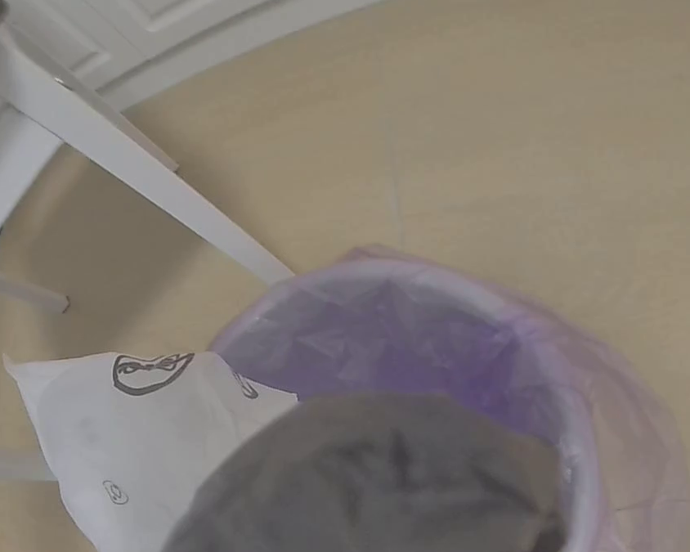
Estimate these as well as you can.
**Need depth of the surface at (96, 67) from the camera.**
27.1 in

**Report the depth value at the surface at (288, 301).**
9.5 in

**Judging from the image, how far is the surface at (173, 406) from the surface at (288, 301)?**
5.6 in

